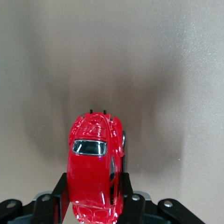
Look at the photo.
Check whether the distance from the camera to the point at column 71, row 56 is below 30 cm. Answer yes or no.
yes
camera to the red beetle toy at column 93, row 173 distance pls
~13.1 cm
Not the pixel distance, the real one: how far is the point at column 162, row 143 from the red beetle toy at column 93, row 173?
~6.6 cm
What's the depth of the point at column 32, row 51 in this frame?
~16.1 cm
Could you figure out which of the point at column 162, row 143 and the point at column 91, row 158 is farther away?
the point at column 162, row 143
